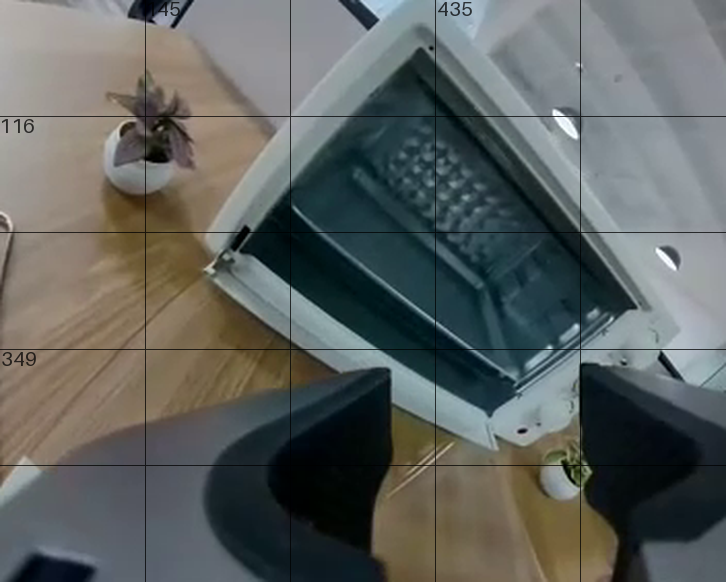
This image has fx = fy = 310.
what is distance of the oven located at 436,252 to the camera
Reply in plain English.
From the look of it, the oven located at 436,252 is 0.472 m from the camera.
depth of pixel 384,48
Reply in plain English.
The depth of pixel 384,48 is 0.157 m.
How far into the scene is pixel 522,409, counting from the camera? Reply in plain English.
Seen from the camera, pixel 522,409 lies at a depth of 0.316 m.
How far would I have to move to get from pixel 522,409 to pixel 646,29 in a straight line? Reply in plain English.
In the real scene, pixel 522,409 and pixel 646,29 are separated by 4.159 m, point to point.
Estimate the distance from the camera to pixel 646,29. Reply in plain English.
Pixel 646,29 is at a depth of 1.609 m.
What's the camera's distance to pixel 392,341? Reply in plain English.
Pixel 392,341 is at a depth of 0.329 m.
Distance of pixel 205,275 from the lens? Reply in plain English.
The range from the camera to pixel 205,275 is 0.272 m.
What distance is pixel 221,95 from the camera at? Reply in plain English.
The distance between the lens and pixel 221,95 is 0.450 m.
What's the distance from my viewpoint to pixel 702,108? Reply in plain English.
The z-distance from the camera to pixel 702,108 is 1.697 m.
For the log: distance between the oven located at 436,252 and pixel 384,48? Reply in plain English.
Measured point to point, the oven located at 436,252 and pixel 384,48 are 0.344 m apart.
